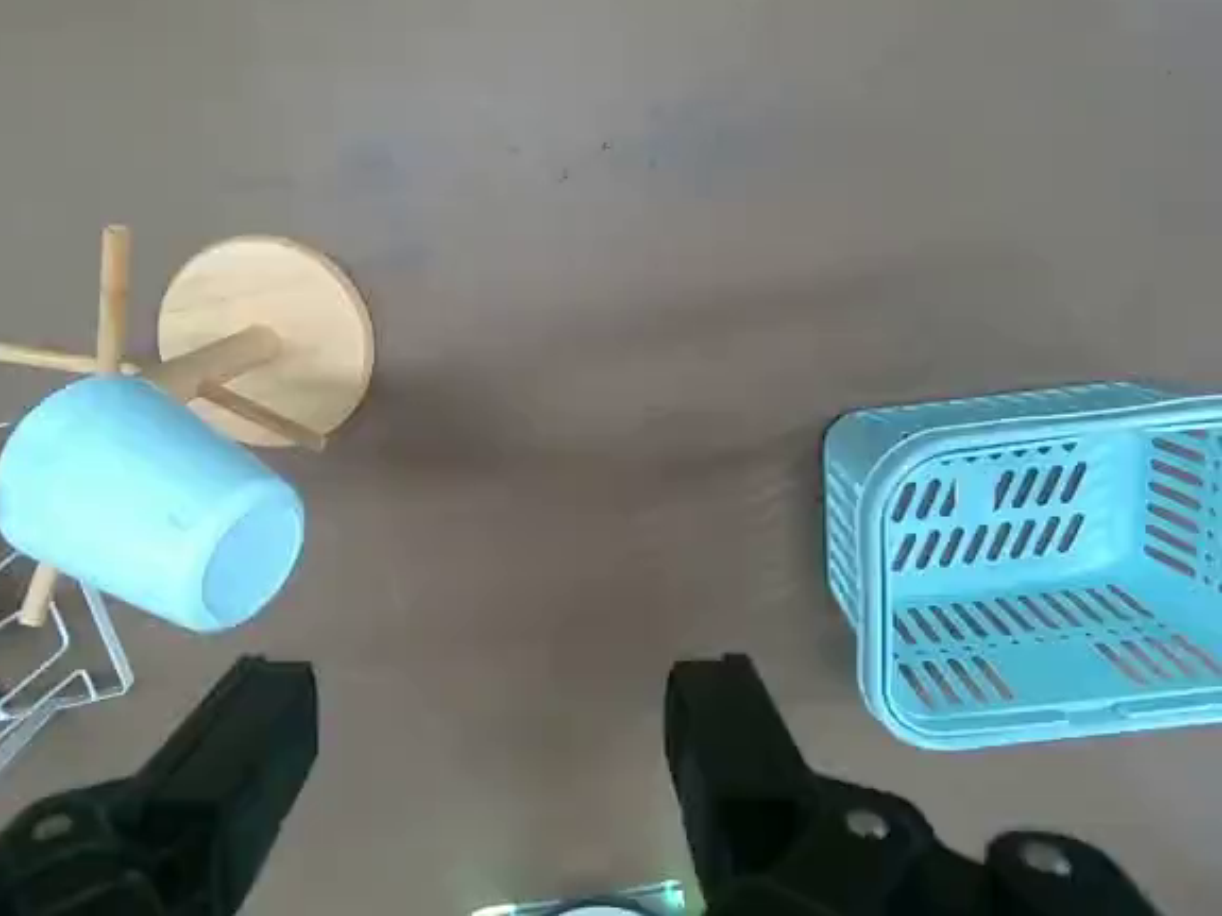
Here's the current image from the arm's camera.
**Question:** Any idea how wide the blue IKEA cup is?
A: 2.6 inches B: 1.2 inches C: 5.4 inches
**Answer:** A

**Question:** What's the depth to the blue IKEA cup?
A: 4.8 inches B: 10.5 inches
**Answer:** B

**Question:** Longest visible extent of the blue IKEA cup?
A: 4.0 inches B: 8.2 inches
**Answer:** A

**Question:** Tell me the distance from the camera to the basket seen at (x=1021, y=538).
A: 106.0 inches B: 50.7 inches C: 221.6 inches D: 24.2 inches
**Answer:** D

